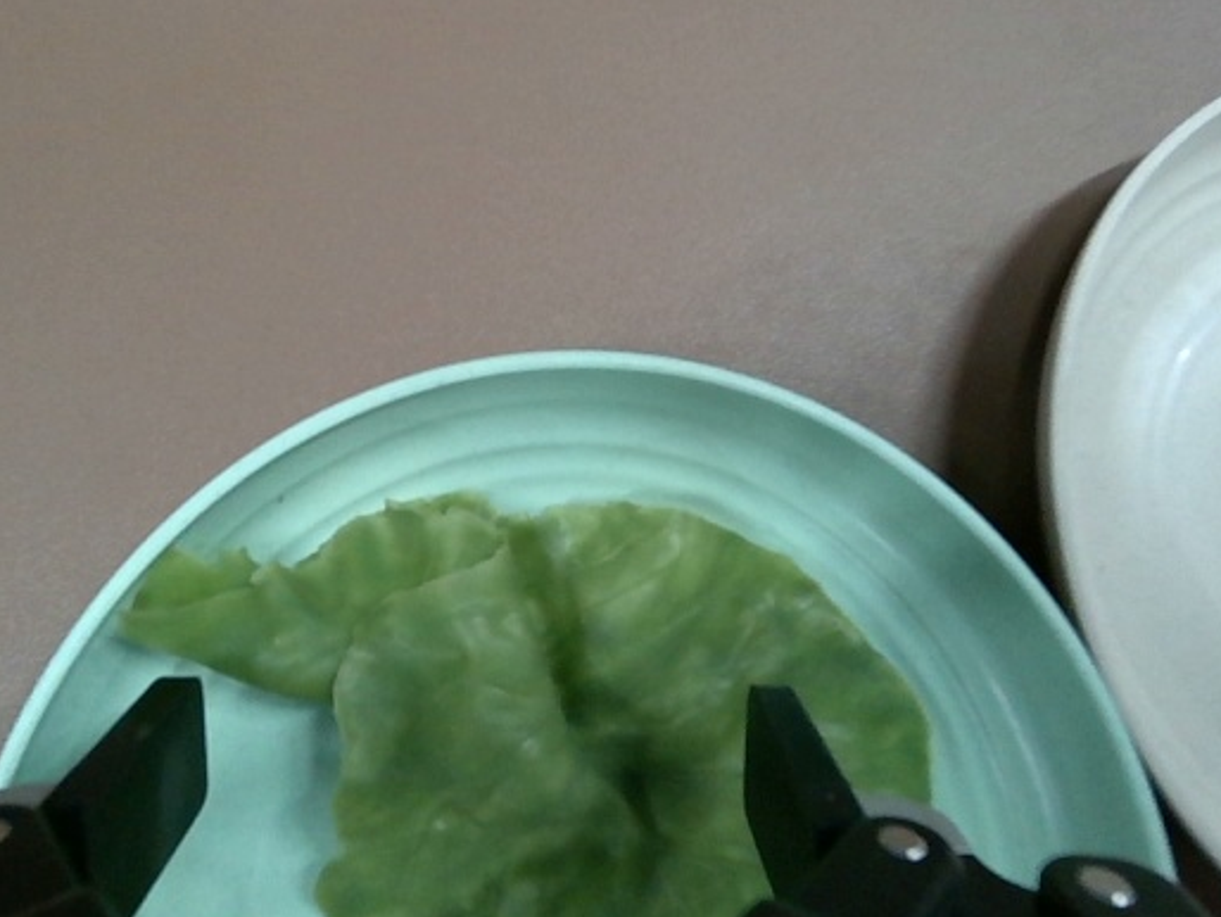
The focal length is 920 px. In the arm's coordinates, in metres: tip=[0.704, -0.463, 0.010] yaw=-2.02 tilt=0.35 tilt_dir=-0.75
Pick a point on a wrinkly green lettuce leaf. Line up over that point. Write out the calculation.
Wrinkly green lettuce leaf: at (535, 680)
Spot straight below the gripper: (477, 728)
Offset right in the picture: about 0.009 m
Offset up in the picture: about 0.010 m
Picture right, in the arm's axes = (cos(yaw), sin(yaw)) = (cos(-2.02), sin(-2.02)) = (-0.434, -0.901)
Picture up, in the arm's axes = (-sin(yaw), cos(yaw)) = (0.901, -0.434)
Move = offset right * picture right + offset up * picture up = 0.009 * (-0.434, -0.901) + 0.010 * (0.901, -0.434) = (0.005, -0.012) m
Goal = tip + move = (0.704, -0.463) + (0.005, -0.012) = (0.709, -0.475) m
Distance to move = sqrt(0.005^2 + (-0.012)^2) = 0.013 m
Lined up to begin with (within 0.02 m)? 0.013 < 0.02, so yes
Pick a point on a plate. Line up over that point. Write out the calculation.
Plate: at (1036, 763)
Spot straight below the gripper: (477, 728)
Offset right in the picture: about 0.099 m
Offset up in the picture: about -0.008 m
Picture right, in the arm's axes = (cos(yaw), sin(yaw)) = (cos(-2.02), sin(-2.02)) = (-0.434, -0.901)
Picture up, in the arm's axes = (-sin(yaw), cos(yaw)) = (0.901, -0.434)
Move = offset right * picture right + offset up * picture up = 0.099 * (-0.434, -0.901) + (-0.008) * (0.901, -0.434) = (-0.050, -0.086) m
Goal = tip + move = (0.704, -0.463) + (-0.050, -0.086) = (0.654, -0.549) m
Distance to move = sqrt((-0.050)^2 + (-0.086)^2) = 0.099 m
Lined up to begin with (within 0.02 m)? 0.099 >= 0.02, so no
